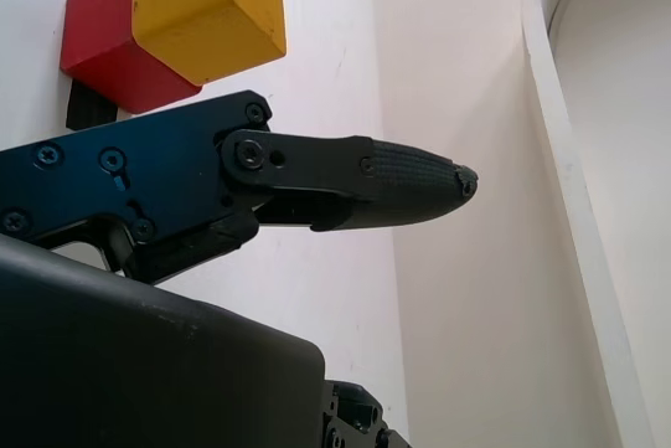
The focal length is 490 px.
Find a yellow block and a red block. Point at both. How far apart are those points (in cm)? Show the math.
Yellow block: pixel (208, 15), depth ≈ 18.3 cm
Red block: pixel (102, 52), depth ≈ 20.3 cm
Gap in the image plane ≈ 4.8 cm
Depth gap = 20.3 - 18.3 = 2.0 cm
Distance = √(gap in the image plane² + depth gap²) = √(4.8² + 2.0²) = 5.2 cm
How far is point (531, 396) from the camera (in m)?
0.688
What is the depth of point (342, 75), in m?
0.612
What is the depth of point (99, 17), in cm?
20.9
